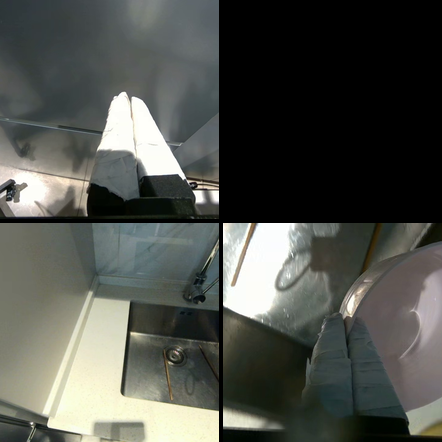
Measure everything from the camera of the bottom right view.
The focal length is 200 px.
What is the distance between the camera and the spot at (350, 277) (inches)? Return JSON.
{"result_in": 15.3}
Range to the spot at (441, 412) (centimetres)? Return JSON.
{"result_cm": 28.7}
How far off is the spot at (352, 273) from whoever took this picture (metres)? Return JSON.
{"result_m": 0.387}
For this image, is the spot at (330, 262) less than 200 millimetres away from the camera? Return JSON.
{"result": false}
